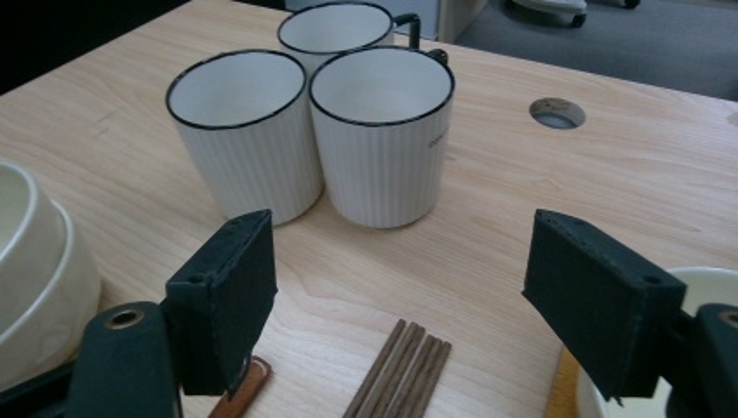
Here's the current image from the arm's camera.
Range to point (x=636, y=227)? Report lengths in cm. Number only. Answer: 26.3
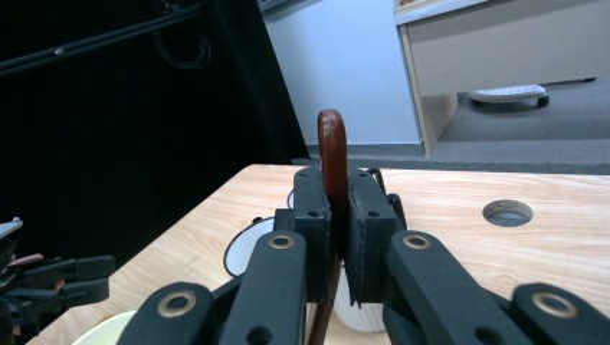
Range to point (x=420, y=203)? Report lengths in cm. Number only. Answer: 43.0
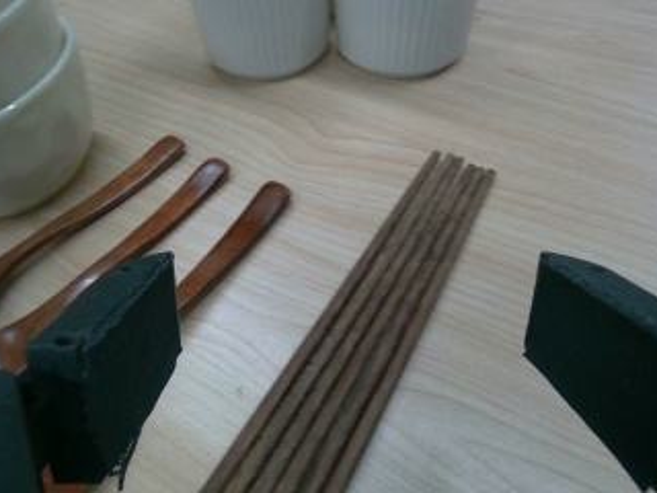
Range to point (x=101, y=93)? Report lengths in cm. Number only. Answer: 28.5
